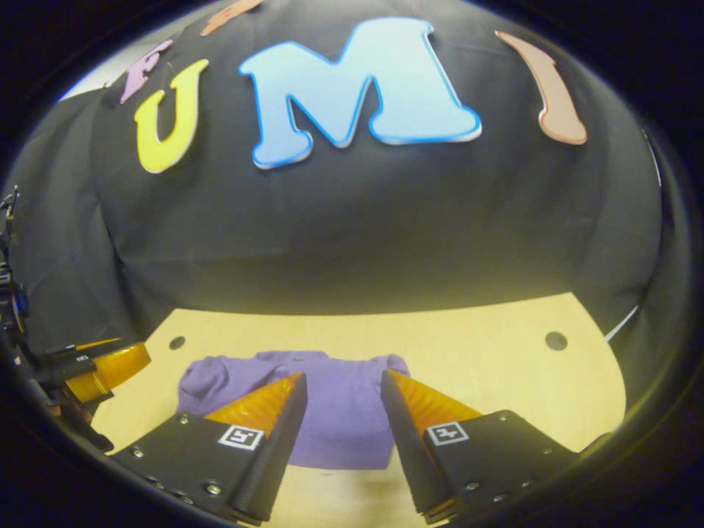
<question>Is point (449,367) less than 80 mm out from the lens?
Options: No | Yes</question>
<answer>No</answer>
<question>camera distance: point (400,240) less than point (145,250)?
Options: No | Yes</question>
<answer>Yes</answer>
<question>Estimate the distance between the camera and point (334,200).
Options: 379 mm | 216 mm | 666 mm</question>
<answer>216 mm</answer>
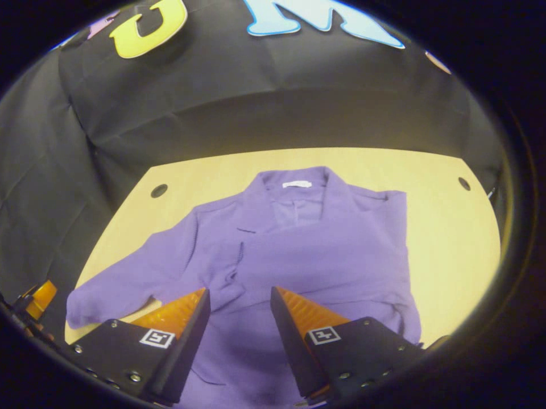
<question>Is point (357,90) less than 100 mm out from the lens?
Options: No | Yes</question>
<answer>No</answer>
<question>camera distance: point (284,263) less than point (235,103)?
Options: Yes | No</question>
<answer>Yes</answer>
<question>Estimate the distance between the camera and point (367,236).
Options: 244 mm | 80 mm | 424 mm | 140 mm</question>
<answer>244 mm</answer>
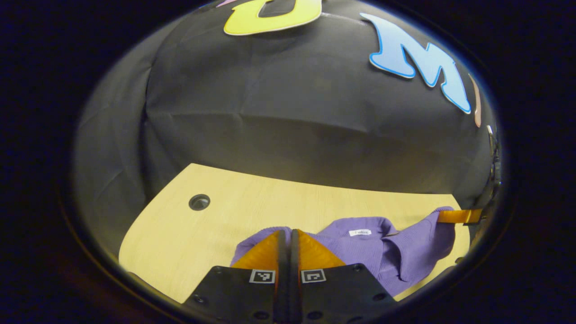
<question>Is point (198,125) less than 930 mm out from the lens?
Options: No | Yes</question>
<answer>Yes</answer>
<question>camera distance: point (245,123) less than the desk located at (189,234)?
Options: No | Yes</question>
<answer>No</answer>
<question>Estimate the distance between the camera and point (390,95).
Options: 232 mm | 2161 mm | 489 mm | 1028 mm</question>
<answer>232 mm</answer>
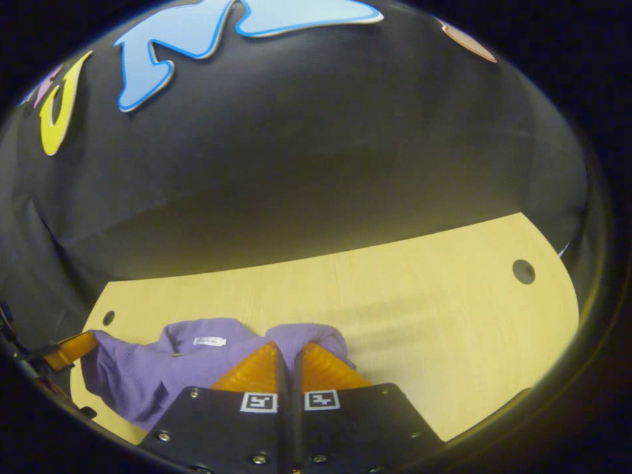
<question>Is point (117,301) less than 180 mm out from the lens?
Options: Yes | No</question>
<answer>No</answer>
<question>camera distance: point (170,343) less than point (118,309)?
Options: No | Yes</question>
<answer>Yes</answer>
<question>Estimate the distance between the camera and the label located at (209,341).
Options: 620 mm | 141 mm | 379 mm | 231 mm</question>
<answer>231 mm</answer>
